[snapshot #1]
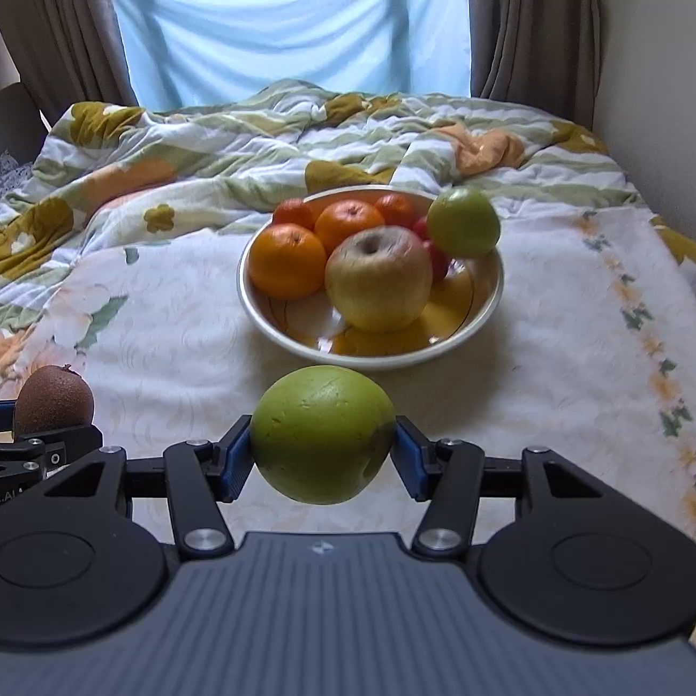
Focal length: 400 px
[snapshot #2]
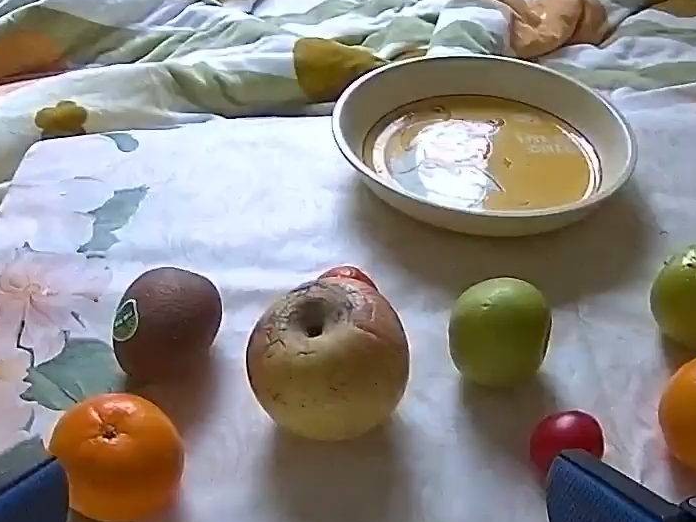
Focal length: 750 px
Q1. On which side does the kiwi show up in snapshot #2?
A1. left

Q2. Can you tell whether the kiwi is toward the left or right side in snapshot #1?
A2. left

